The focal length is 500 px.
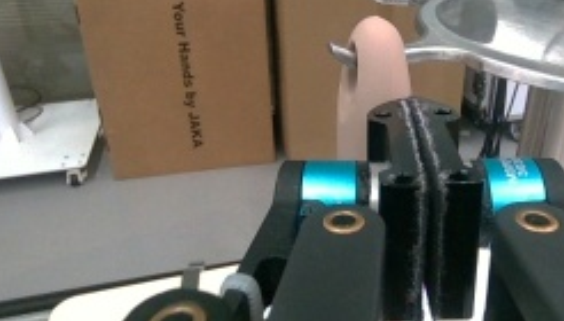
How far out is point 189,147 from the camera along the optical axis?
2.01 meters

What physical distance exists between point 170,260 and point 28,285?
1.279 feet

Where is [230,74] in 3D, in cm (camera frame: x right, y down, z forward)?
(-18.6, -32.2, 188.5)

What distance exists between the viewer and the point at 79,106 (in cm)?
248.3

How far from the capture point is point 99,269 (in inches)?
63.77

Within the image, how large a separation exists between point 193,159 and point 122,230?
1.301 feet

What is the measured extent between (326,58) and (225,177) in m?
0.61

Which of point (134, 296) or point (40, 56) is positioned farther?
point (40, 56)

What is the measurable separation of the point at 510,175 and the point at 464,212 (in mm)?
12

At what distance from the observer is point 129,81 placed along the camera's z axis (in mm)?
1855

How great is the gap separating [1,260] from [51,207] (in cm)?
26.6

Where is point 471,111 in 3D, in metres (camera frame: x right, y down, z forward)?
(0.874, -0.226, 2.200)

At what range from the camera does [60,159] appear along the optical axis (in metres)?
2.05

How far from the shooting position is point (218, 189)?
1932mm

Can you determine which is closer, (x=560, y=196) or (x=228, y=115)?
(x=560, y=196)

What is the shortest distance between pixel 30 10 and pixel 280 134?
4.407 ft

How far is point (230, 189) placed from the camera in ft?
6.32

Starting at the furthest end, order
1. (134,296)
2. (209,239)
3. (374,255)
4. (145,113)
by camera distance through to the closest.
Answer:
(145,113) → (209,239) → (134,296) → (374,255)

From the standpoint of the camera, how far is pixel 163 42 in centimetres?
180.1

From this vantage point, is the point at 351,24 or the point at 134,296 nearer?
the point at 134,296

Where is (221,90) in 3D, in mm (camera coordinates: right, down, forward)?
(-221, -265, 1910)

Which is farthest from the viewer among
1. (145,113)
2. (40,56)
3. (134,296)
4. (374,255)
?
(40,56)

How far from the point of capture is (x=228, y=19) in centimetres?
178.5
